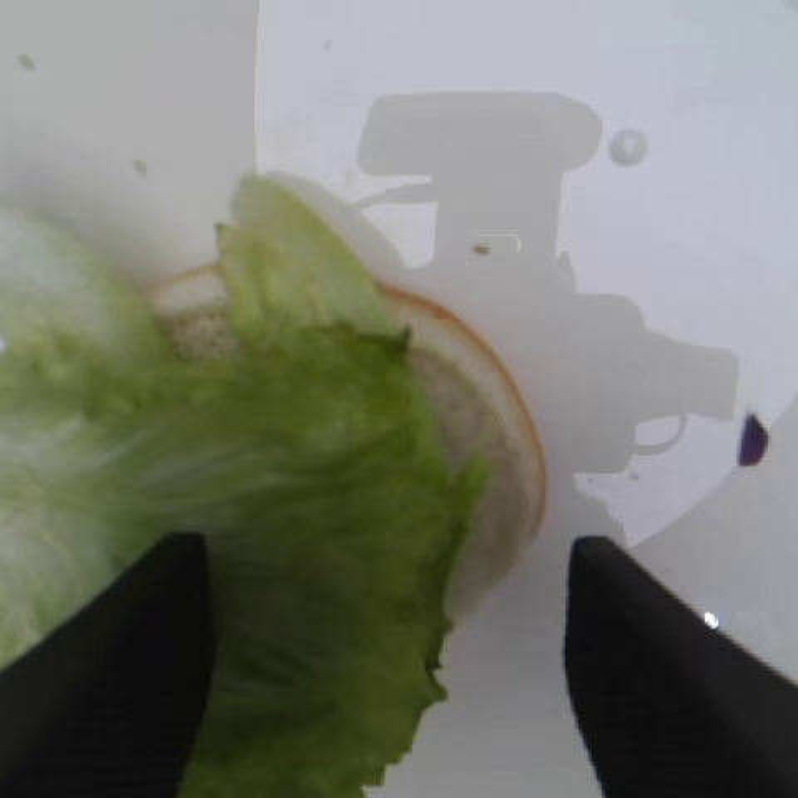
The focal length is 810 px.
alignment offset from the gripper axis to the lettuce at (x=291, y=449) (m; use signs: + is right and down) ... (-0.015, -0.019)
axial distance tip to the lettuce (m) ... 0.011
